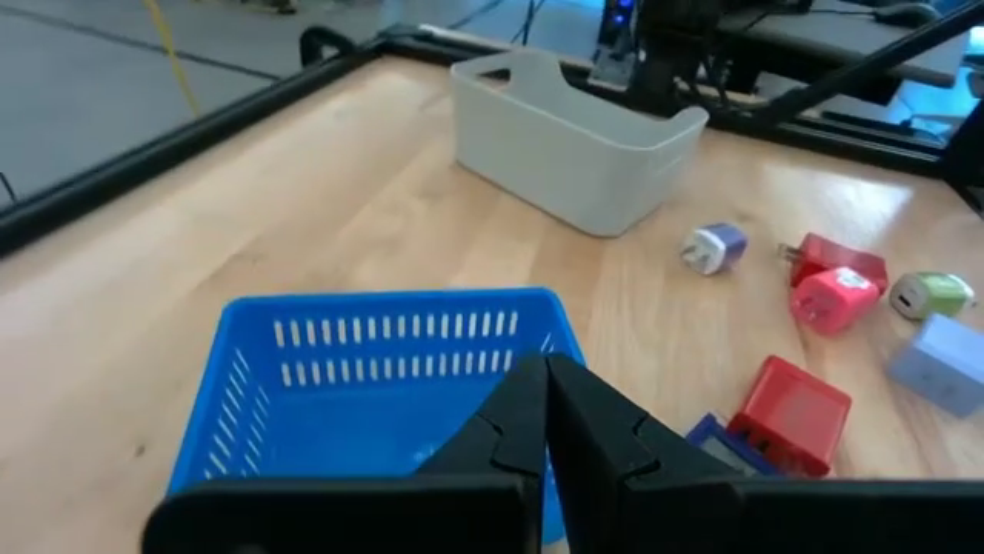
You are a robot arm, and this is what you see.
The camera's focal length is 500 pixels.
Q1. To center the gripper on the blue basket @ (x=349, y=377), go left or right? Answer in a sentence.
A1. For alignment with the blue basket @ (x=349, y=377), the direction of travel is left.

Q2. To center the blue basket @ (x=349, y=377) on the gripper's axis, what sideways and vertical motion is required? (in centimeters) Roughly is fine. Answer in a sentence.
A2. The sideways and vertical offset from the gripper's axis to the blue basket @ (x=349, y=377) is 9 centimeters left and 8 centimeters down.

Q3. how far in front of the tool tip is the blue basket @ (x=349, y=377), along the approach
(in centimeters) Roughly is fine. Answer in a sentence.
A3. Along the gripper's pointing direction, the blue basket @ (x=349, y=377) lies ahead of the fingertips by 13 centimeters.

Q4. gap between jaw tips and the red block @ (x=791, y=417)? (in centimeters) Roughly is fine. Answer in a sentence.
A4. The distance from the fingertips to the red block @ (x=791, y=417) is 20 centimeters.

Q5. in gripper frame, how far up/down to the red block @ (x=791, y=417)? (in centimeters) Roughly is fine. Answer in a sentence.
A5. The TCP, moving up or down in the end effector's frame to center on the red block @ (x=791, y=417), needs to go 9 centimeters down.

